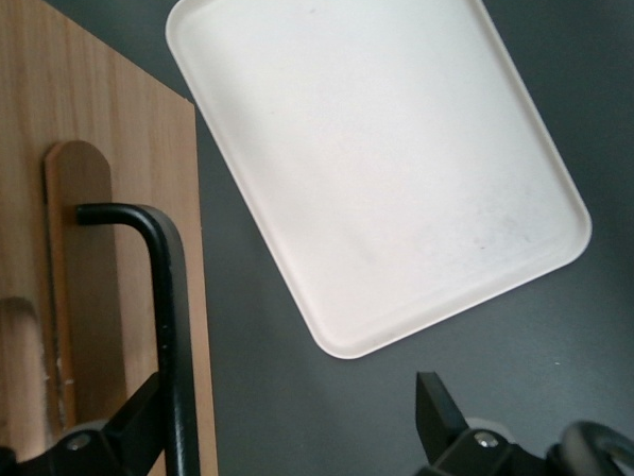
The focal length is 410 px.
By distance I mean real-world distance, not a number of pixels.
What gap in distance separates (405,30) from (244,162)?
195 millimetres

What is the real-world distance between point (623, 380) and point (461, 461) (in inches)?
15.17

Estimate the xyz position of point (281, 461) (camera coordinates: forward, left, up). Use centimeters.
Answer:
(42.3, 3.6, -23.3)

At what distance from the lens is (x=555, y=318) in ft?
1.23

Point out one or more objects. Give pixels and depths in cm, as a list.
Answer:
- handle bar (169, 324): 13.0 cm

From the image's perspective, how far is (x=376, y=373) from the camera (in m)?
0.40

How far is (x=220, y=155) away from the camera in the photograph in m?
0.41

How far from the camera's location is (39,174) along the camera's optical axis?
0.445 feet

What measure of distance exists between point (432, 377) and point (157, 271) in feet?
0.31

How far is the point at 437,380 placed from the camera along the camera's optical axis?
12.5cm

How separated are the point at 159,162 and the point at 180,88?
0.738ft

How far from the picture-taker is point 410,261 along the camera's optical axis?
390 mm

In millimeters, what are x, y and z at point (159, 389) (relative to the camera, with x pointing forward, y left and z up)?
(130, 50, -48)

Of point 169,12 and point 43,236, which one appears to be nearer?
point 43,236

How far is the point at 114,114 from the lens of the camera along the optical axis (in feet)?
0.60

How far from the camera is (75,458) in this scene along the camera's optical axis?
0.09 metres

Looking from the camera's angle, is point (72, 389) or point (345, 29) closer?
point (72, 389)

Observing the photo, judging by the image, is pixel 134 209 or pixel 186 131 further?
pixel 186 131
